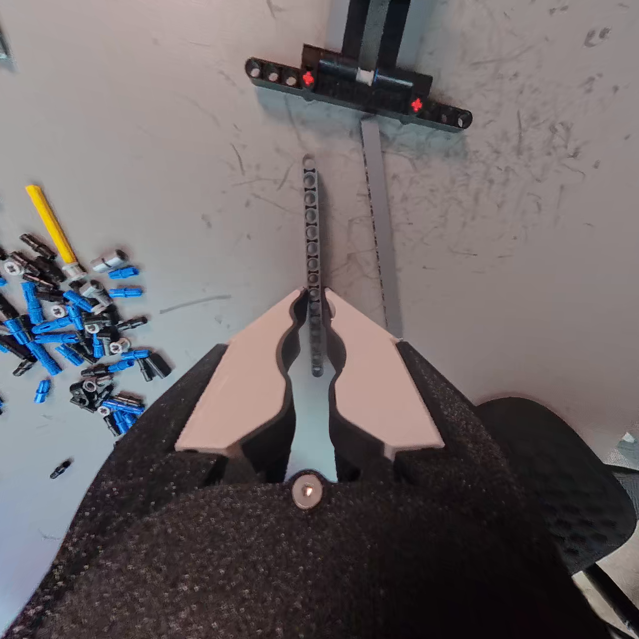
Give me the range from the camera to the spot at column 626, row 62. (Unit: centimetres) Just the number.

12.6

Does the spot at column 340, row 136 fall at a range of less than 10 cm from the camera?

No.

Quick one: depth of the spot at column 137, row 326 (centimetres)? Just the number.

16.0

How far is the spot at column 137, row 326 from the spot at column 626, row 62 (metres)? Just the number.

0.284

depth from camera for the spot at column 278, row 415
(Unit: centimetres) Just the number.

7.0

